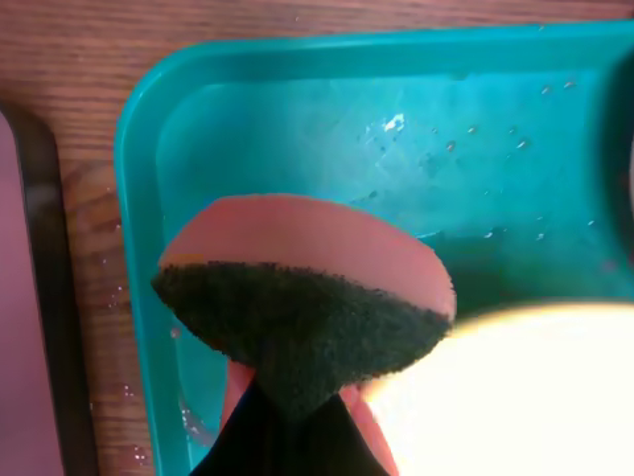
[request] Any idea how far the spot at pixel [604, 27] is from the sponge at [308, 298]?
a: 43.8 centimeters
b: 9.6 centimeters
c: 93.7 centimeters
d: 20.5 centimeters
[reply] d
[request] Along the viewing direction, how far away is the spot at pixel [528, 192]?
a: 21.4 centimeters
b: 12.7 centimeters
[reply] a
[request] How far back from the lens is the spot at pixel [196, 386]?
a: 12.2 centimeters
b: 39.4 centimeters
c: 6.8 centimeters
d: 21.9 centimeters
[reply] d
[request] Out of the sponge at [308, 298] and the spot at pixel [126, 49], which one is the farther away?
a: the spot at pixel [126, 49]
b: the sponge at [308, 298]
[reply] a
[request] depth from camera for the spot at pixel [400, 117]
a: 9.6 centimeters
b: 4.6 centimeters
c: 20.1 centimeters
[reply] c
